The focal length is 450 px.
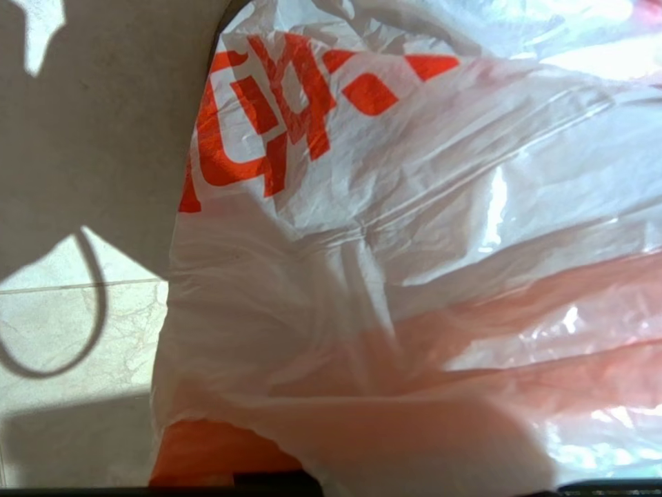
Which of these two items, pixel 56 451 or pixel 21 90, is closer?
pixel 21 90

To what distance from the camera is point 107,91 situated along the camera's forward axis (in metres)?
0.30

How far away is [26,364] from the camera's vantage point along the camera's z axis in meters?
0.33

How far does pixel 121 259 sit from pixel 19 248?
0.222 feet

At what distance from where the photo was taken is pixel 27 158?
28.9cm

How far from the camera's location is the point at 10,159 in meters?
0.29

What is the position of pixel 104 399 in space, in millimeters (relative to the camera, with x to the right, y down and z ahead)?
(-192, 128, 372)

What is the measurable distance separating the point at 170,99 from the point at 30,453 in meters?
0.31

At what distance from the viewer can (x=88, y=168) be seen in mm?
307

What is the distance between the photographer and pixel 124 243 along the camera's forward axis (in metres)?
0.34

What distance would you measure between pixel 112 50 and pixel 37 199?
0.11 m

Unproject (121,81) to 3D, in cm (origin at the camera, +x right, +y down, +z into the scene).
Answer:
(-14.1, -11.2, 29.8)

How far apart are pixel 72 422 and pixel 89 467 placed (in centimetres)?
5.3

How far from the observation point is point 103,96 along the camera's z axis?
296 mm

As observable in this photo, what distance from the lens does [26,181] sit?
0.963 feet

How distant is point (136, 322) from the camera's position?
1.197ft

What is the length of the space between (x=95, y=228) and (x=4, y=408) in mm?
161

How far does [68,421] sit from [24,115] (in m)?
0.24

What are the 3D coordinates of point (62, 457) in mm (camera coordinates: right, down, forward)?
(-229, 178, 371)
